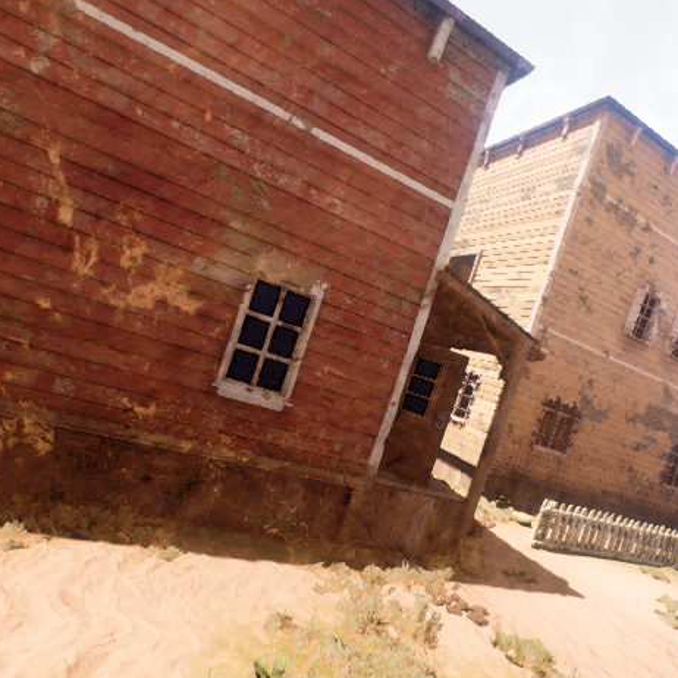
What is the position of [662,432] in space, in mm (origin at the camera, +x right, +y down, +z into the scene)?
(10471, 3043, 14958)

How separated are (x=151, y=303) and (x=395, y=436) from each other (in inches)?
169

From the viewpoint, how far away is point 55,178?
4876mm

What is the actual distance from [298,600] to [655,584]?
9.05 m

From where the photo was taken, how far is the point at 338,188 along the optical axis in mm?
5997

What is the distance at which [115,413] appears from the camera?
207 inches

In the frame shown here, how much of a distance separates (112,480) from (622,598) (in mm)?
8737

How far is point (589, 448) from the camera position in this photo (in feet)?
45.1

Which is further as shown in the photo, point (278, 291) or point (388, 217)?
point (278, 291)

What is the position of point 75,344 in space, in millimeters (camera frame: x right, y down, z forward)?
(-2817, 67, 5054)

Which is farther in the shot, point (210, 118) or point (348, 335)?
point (348, 335)

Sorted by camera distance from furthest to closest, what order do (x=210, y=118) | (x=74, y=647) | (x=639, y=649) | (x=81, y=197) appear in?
(x=639, y=649)
(x=210, y=118)
(x=81, y=197)
(x=74, y=647)

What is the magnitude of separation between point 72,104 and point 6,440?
355 centimetres

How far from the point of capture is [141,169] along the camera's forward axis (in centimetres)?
516

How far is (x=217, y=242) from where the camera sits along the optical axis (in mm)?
5516

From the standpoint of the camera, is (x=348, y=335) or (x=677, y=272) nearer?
(x=348, y=335)

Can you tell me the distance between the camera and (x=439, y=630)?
472 cm

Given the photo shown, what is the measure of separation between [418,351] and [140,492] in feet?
15.0

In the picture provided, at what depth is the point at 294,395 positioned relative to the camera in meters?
6.00

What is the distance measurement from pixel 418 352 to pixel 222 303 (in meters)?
3.46

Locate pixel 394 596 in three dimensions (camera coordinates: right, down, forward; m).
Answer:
(0.65, 3.05, 5.39)

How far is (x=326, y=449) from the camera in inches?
246

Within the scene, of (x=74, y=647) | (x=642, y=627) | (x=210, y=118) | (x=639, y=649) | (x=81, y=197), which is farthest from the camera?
(x=642, y=627)
